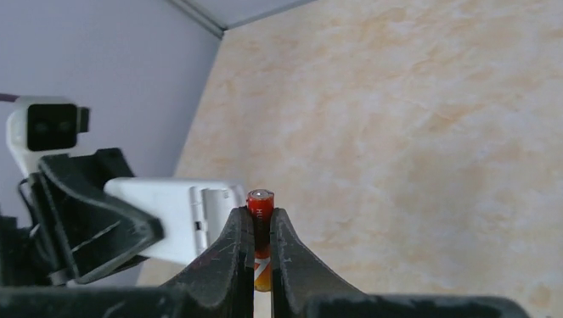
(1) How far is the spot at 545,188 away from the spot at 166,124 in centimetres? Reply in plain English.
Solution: My estimate is 73.2 cm.
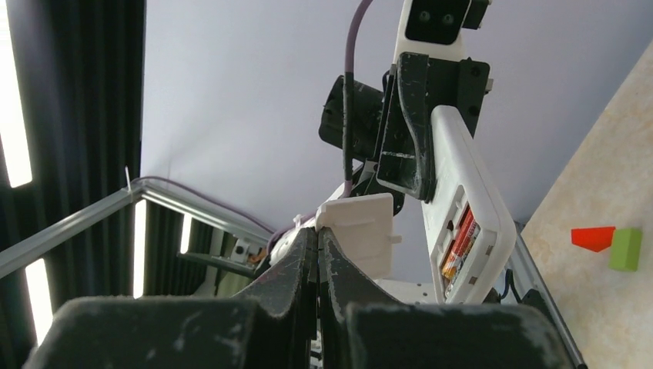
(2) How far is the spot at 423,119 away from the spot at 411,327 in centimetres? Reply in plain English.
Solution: My estimate is 20.5 cm.
